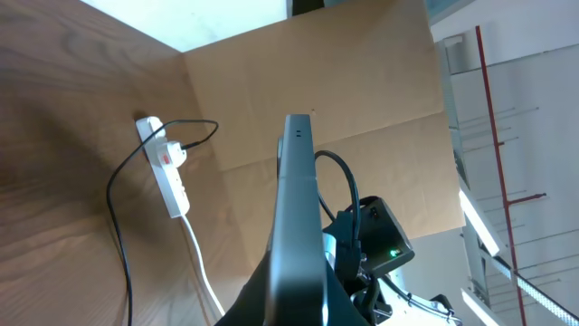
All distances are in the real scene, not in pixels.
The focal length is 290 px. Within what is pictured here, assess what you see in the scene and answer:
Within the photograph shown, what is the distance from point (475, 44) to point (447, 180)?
2.876 m

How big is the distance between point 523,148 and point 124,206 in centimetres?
395.4

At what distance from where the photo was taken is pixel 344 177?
40.14 inches

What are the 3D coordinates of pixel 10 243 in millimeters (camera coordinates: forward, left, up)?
(279, 270, -76)

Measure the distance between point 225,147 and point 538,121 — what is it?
3.620 m

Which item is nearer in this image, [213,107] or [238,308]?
[238,308]

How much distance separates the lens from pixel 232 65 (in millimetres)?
961

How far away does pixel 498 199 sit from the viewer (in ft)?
11.039

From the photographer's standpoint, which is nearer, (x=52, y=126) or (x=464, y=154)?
(x=52, y=126)

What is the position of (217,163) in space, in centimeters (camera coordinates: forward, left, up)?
(103.0, 26.1, 0.0)

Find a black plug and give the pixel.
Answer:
[189, 146]

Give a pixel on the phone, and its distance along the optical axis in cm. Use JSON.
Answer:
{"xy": [298, 199], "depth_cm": 8.5}

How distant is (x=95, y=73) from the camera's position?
18.78 inches

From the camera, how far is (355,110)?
3.198 feet

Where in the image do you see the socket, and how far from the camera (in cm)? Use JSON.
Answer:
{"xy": [172, 185], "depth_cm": 58.8}

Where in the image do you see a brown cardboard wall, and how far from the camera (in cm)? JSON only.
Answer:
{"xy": [363, 81], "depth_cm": 95.4}

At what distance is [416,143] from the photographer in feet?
3.248

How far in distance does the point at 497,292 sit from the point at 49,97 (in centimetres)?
468.0

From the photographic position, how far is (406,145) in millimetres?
993

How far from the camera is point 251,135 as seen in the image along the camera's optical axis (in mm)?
1008

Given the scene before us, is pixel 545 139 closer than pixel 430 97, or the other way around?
pixel 430 97
